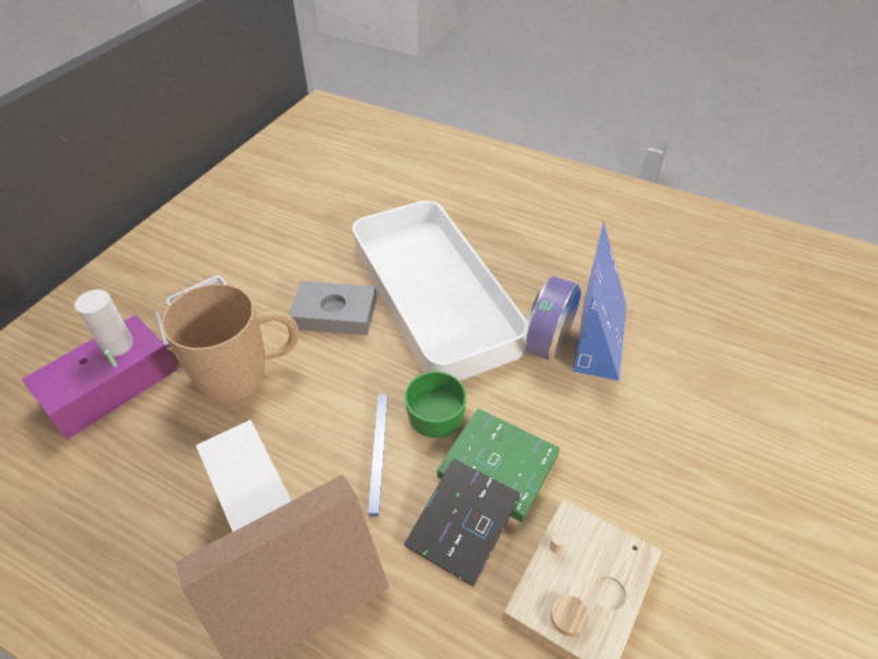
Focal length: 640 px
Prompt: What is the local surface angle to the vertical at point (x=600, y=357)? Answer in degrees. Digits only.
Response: 0

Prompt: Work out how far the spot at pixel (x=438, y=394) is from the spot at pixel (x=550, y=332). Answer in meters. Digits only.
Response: 0.128

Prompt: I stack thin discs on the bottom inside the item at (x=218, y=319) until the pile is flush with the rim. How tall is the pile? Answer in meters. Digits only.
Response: 0.089

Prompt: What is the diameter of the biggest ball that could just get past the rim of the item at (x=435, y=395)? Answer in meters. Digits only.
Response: 0.056

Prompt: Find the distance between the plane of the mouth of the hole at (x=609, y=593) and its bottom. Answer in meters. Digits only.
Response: 0.003

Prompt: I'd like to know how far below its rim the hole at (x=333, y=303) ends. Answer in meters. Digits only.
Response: 0.010

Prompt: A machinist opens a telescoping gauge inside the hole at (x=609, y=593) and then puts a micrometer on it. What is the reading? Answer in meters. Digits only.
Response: 0.026

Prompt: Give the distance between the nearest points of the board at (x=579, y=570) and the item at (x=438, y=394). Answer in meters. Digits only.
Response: 0.120

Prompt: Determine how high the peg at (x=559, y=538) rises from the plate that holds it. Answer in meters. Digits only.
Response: 0.017

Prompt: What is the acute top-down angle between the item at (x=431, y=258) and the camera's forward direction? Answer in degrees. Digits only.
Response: 25

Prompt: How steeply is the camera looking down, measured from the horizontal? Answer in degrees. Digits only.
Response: 48

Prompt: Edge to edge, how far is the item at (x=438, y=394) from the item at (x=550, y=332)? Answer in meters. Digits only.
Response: 0.079

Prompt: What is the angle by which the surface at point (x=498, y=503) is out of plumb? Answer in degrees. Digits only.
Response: 79

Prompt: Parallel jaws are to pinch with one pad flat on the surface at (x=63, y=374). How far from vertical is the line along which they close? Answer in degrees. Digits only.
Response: 0

